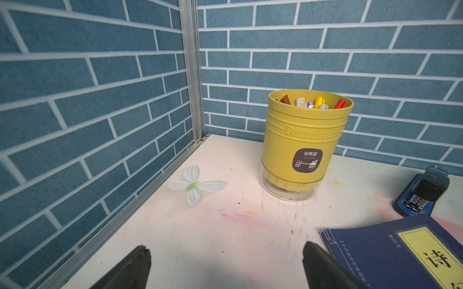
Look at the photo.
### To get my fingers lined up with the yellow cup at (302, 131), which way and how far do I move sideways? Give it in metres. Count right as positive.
0.102

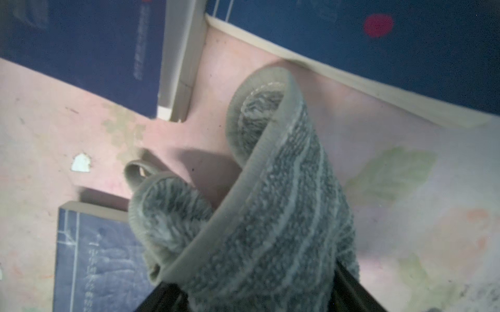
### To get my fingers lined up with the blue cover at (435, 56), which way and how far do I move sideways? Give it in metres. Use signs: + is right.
0.073

